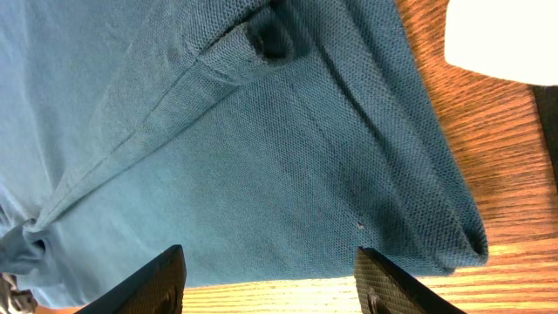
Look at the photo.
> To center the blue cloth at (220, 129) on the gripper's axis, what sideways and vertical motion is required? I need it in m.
0.027 m to the left; 0.026 m up
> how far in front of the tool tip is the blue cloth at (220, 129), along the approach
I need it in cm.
5.8 cm
